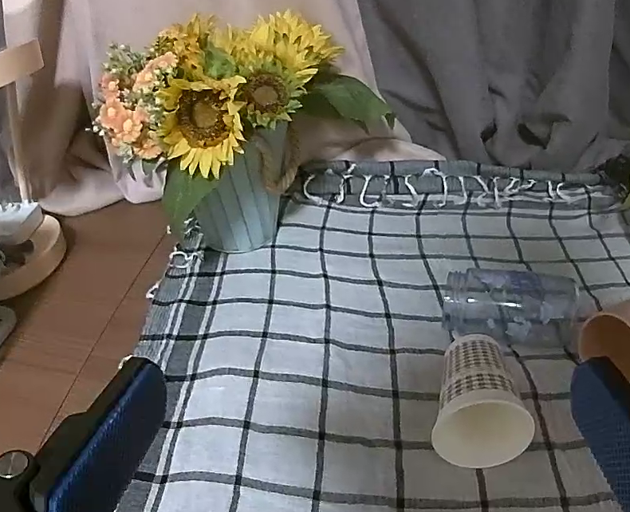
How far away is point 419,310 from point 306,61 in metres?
0.285

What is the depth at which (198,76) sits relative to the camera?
0.415 m

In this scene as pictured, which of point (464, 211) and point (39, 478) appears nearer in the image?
point (39, 478)

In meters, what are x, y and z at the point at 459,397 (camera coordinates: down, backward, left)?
(0.100, -0.320, -0.098)

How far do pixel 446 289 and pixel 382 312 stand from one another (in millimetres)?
83

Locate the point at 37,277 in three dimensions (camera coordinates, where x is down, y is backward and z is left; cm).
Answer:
(3.2, -55.7, 35.7)

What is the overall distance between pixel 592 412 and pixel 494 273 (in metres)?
0.351

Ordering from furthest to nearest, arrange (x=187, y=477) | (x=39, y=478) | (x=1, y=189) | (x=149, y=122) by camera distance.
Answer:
(x=1, y=189) > (x=149, y=122) > (x=187, y=477) > (x=39, y=478)

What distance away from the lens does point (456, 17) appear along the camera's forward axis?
51.9cm

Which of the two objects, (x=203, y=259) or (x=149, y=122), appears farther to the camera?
(x=203, y=259)

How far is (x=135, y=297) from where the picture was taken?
541 millimetres

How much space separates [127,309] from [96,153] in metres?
0.348

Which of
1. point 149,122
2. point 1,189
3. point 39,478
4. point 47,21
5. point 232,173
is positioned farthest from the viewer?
point 1,189

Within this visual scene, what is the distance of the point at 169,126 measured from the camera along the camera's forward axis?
42.5cm

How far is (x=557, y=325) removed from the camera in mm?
391

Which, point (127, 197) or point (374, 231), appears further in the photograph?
point (127, 197)

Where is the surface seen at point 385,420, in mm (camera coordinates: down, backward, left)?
(135, -380, -55)

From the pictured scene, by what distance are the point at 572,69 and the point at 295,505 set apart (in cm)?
55.9

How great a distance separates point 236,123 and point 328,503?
31.7 cm

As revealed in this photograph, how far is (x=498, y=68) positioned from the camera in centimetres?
57.3

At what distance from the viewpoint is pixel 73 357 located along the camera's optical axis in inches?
18.03

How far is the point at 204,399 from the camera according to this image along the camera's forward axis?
15.95 inches

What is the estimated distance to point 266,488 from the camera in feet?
1.093
